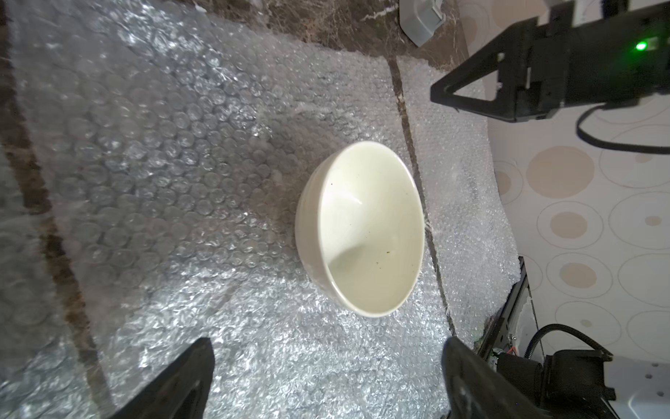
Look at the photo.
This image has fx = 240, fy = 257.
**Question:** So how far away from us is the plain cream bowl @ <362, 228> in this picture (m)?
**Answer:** The camera is 0.231 meters from the plain cream bowl @ <362, 228>.

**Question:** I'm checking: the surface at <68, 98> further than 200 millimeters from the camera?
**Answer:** No

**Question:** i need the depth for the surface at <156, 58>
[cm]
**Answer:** I'd estimate 14.8 centimeters.

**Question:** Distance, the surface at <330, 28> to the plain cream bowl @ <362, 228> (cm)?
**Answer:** About 19.6 centimeters, straight-line.

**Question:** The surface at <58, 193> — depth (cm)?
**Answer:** About 11.5 centimeters.

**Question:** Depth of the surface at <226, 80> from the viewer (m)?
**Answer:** Close to 0.176 meters.

